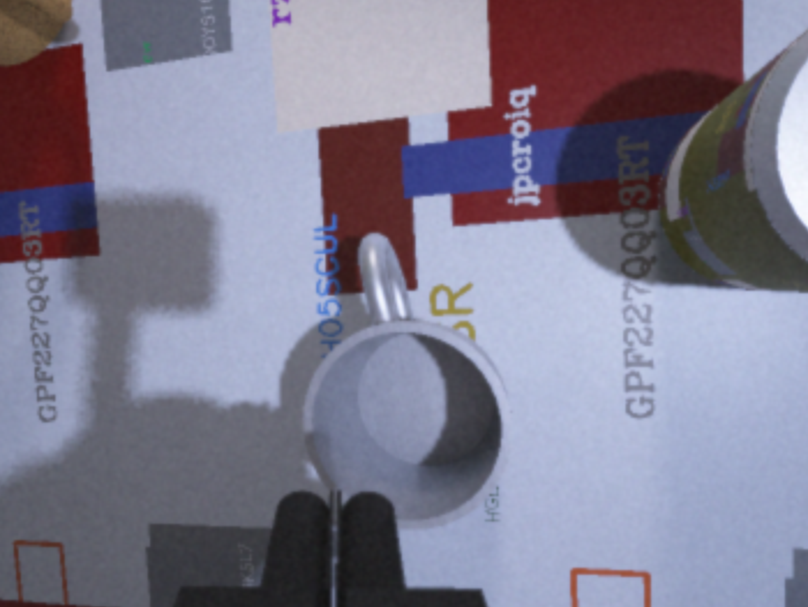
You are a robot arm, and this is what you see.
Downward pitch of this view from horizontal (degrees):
81 degrees
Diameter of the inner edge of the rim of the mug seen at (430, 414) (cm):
6.8 cm
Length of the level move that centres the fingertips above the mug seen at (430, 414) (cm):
1.2 cm
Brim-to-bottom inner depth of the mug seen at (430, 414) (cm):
5.7 cm
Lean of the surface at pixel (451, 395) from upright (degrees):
90 degrees
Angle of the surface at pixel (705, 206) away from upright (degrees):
0 degrees
